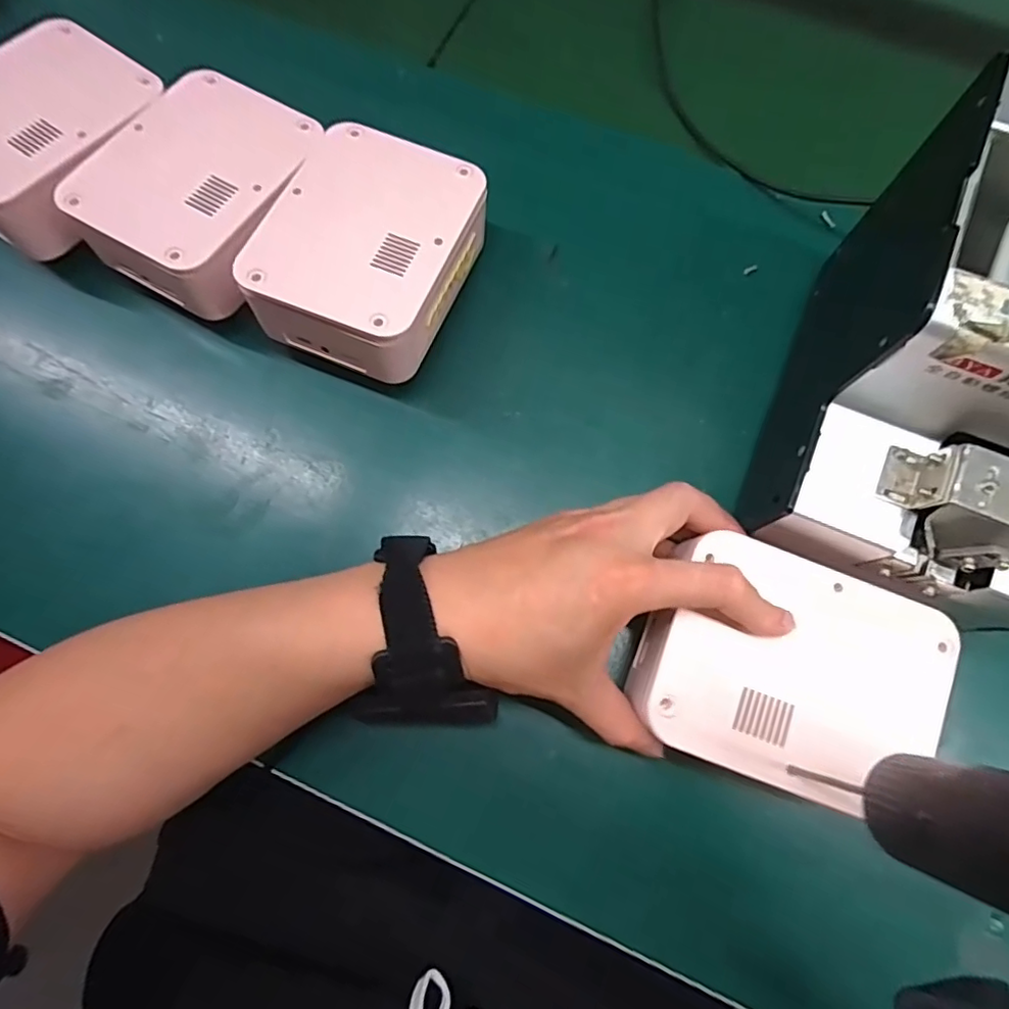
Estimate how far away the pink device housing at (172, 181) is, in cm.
34.7
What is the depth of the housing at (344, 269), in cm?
33.4
